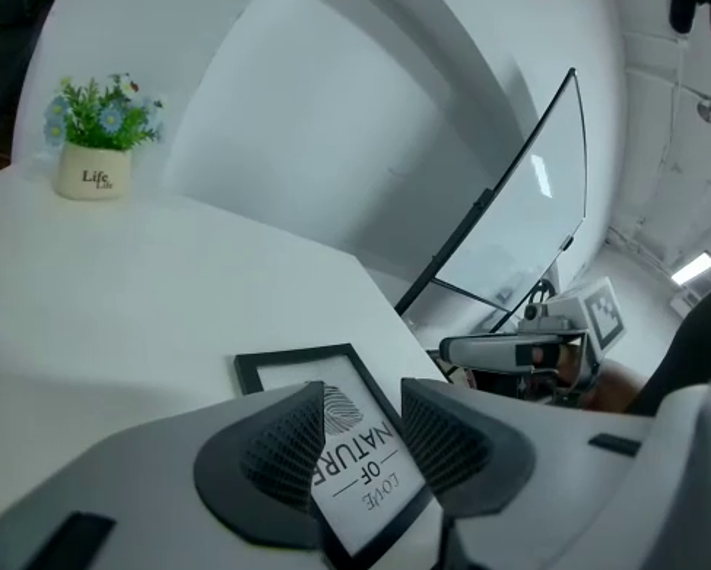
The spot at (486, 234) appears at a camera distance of 645 mm.
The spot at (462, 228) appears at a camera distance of 591 mm.
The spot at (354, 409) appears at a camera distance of 215 mm.
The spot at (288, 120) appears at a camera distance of 480 mm.
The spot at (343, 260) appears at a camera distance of 570 mm.
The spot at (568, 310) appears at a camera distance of 160 mm.
